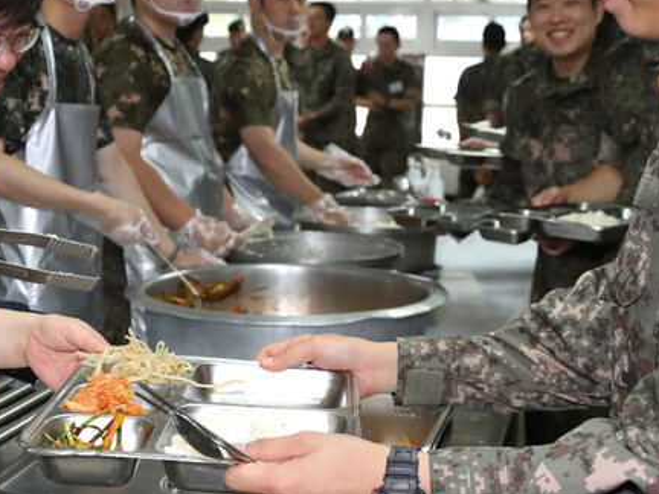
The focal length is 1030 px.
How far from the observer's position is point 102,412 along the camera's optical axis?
1.43m

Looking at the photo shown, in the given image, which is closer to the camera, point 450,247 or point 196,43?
point 450,247

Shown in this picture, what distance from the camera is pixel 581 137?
3.57 meters

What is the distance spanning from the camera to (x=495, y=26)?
32.0ft

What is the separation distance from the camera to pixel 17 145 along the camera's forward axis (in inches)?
121

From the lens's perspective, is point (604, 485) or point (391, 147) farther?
point (391, 147)

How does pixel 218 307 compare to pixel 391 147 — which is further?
pixel 391 147

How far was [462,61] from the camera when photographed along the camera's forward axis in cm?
1611

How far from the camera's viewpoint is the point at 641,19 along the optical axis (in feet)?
3.74

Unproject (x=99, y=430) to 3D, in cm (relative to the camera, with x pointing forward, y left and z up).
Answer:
(142, 32, -26)

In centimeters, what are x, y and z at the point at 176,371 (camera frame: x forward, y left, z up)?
(163, 24, -20)

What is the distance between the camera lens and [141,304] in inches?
82.0

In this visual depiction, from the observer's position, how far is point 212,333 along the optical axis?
1927 millimetres

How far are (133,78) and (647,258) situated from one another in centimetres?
269

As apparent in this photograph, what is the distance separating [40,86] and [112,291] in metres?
0.79

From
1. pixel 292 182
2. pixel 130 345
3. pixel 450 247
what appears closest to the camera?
pixel 130 345

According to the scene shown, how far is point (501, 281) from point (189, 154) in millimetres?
1294

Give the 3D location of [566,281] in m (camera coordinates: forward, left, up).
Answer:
(3.26, -0.72, -0.10)

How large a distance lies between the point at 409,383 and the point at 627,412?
0.50 metres

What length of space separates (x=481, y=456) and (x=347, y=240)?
6.73 feet

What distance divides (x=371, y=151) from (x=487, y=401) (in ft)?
26.1

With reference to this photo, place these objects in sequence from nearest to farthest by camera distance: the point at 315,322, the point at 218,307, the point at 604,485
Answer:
1. the point at 604,485
2. the point at 315,322
3. the point at 218,307

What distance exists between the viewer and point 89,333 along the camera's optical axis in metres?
1.59
